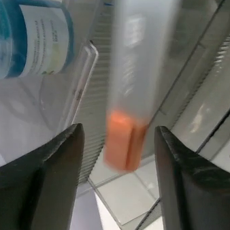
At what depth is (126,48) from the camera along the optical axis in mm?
113

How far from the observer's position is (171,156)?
0.098m

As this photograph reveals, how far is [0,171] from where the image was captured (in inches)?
3.39

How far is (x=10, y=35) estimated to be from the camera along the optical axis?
186 millimetres

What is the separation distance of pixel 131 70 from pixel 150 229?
30.2 centimetres

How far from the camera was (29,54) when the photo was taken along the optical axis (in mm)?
198

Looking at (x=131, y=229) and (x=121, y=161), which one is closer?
(x=121, y=161)

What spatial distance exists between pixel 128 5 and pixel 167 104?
6.43 inches

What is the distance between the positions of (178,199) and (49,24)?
0.551 feet

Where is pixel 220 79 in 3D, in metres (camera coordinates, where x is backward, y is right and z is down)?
(-0.245, 0.100, -0.034)

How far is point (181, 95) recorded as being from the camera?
261mm

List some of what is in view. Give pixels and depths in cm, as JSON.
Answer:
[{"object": "blurred orange-ended highlighter", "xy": [136, 52], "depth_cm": 11.3}]

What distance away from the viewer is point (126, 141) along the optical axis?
0.137 meters

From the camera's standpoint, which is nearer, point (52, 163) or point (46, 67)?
point (52, 163)

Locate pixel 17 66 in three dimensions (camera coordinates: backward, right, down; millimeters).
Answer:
(-200, -72, -36)

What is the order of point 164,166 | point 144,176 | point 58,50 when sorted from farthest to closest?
point 144,176
point 58,50
point 164,166

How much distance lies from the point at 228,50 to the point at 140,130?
151 mm

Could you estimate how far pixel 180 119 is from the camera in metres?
0.290
